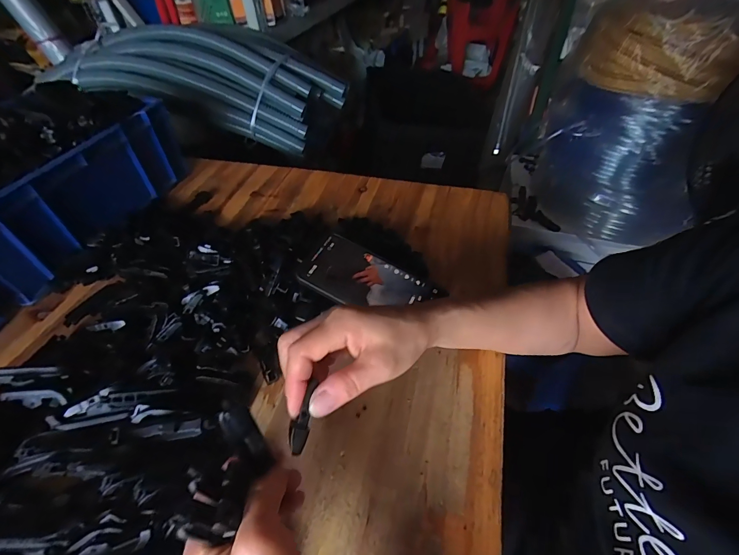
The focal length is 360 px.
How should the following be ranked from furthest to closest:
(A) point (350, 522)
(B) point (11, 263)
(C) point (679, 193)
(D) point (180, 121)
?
(D) point (180, 121) > (C) point (679, 193) > (B) point (11, 263) > (A) point (350, 522)

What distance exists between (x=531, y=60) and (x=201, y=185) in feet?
3.110

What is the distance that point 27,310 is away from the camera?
43.6cm

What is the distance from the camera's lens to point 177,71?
27.78 inches

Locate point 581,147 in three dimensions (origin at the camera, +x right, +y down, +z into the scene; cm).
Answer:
(46.3, -28.4, 77.8)

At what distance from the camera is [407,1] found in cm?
168.6

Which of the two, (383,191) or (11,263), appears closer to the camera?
(11,263)

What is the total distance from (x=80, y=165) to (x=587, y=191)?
95.2cm

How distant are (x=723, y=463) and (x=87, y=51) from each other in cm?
109.7

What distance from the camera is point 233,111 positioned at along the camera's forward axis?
74.3 cm

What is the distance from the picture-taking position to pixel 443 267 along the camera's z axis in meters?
0.445

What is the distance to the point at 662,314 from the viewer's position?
0.790ft

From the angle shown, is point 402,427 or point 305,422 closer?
point 305,422

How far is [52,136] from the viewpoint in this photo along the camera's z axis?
448mm

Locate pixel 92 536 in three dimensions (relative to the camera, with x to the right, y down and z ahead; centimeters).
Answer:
(-19.3, 18.0, 24.8)

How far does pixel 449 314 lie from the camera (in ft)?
0.928

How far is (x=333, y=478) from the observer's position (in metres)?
0.301

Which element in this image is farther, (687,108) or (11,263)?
(687,108)

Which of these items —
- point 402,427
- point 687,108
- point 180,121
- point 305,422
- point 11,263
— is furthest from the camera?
point 180,121

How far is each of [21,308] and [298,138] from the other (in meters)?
0.559

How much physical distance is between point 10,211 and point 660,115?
1025mm

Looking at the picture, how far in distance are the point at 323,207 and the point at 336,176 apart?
8.3cm

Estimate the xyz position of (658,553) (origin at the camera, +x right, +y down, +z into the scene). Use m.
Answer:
(0.153, 0.146, 0.188)
